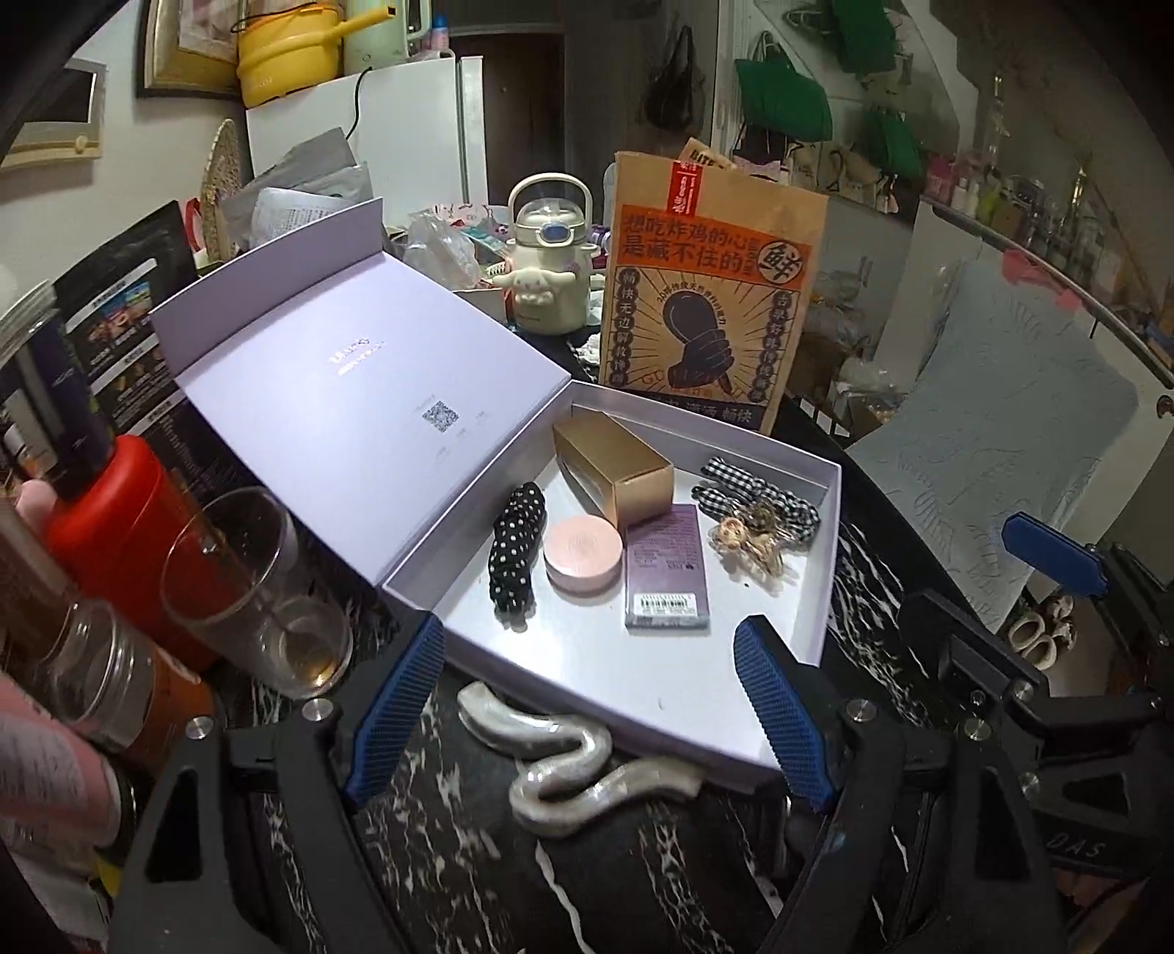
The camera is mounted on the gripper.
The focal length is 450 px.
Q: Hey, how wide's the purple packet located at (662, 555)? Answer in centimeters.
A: I'd estimate 4.9 centimeters.
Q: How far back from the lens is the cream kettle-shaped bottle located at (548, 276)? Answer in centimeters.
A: It's roughly 44.2 centimeters from the lens.
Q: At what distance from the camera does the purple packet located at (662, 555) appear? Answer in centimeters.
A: About 28.1 centimeters from the camera.
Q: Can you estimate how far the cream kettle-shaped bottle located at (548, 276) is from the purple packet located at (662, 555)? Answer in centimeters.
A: My estimate is 32.9 centimeters.
